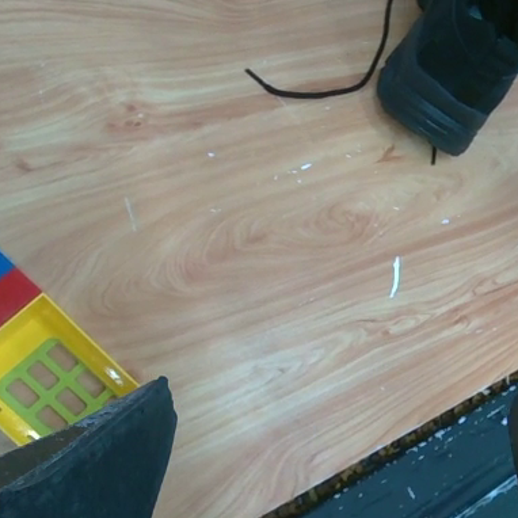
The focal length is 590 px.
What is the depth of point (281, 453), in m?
0.393
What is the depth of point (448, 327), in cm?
46.8
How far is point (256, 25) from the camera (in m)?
0.435
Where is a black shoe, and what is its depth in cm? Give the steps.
Pixel: (452, 67)
Endpoints: (408, 33), (511, 82)
Size in pixels = sqrt((511 - 408)^2 + (82 - 33)^2) = 114 px
True size ≈ 8.5 cm
Distance from the camera = focal length * true size / size in pixels = 590 * 8.5 / 114 = 44.0 cm
